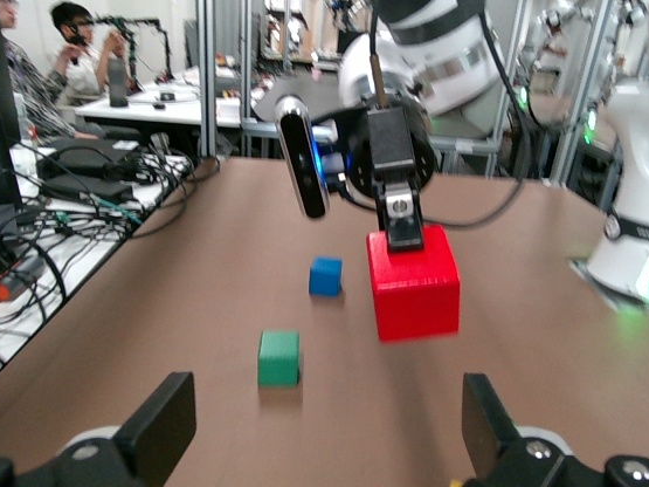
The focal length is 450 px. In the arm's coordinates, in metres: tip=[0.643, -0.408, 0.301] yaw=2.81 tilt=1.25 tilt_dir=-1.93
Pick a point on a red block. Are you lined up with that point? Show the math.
Red block: pixel (414, 282)
Where the gripper would land if lowered vertically: below the image
Offset right in the image ~ 0.053 m
Offset up in the image ~ 0.147 m
Image right, in the arm's axes = (cos(yaw), sin(yaw)) = (cos(2.81), sin(2.81)) = (-0.946, 0.326)
Image up, in the arm's axes = (-sin(yaw), cos(yaw)) = (-0.326, -0.946)
Move = offset right * image right + offset up * image up = 0.053 * (-0.946, 0.326) + 0.147 * (-0.326, -0.946) = (-0.098, -0.122) m
Goal = tip + move = (0.643, -0.408) + (-0.098, -0.122) = (0.545, -0.530) m
Distance to move = sqrt((-0.098)**2 + (-0.122)**2) = 0.156 m
Lined up (within 0.02 m)? 0.156 >= 0.02, so no
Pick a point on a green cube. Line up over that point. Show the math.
Green cube: pixel (276, 363)
Where the gripper would land if lowered vertically: below the image
Offset right in the image ~ -0.074 m
Offset up in the image ~ 0.323 m
Image right, in the arm's axes = (cos(yaw), sin(yaw)) = (cos(2.81), sin(2.81)) = (-0.946, 0.326)
Image up, in the arm's axes = (-sin(yaw), cos(yaw)) = (-0.326, -0.946)
Move = offset right * image right + offset up * image up = -0.074 * (-0.946, 0.326) + 0.323 * (-0.326, -0.946) = (-0.035, -0.330) m
Goal = tip + move = (0.643, -0.408) + (-0.035, -0.330) = (0.608, -0.738) m
Distance to move = sqrt((-0.035)**2 + (-0.330)**2) = 0.332 m
Lined up before moving (within 0.02 m)? 0.332 >= 0.02, so no
